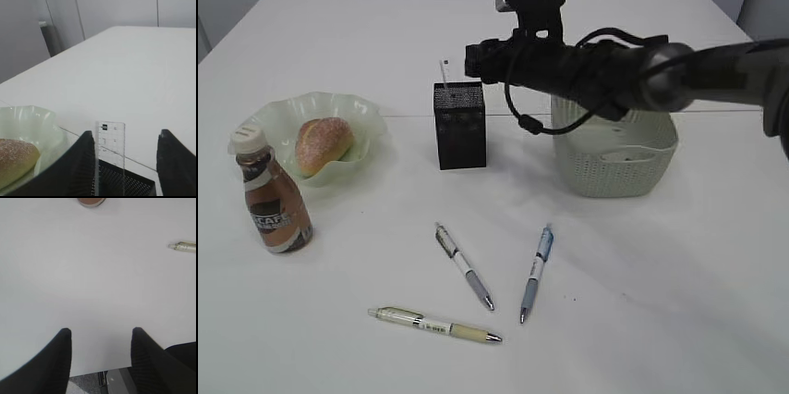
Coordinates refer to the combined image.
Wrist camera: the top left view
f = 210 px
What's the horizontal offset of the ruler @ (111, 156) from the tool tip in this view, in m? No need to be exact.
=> 0.01 m left
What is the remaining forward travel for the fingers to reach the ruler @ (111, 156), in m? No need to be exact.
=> 0.04 m
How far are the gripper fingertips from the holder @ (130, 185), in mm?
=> 81 mm
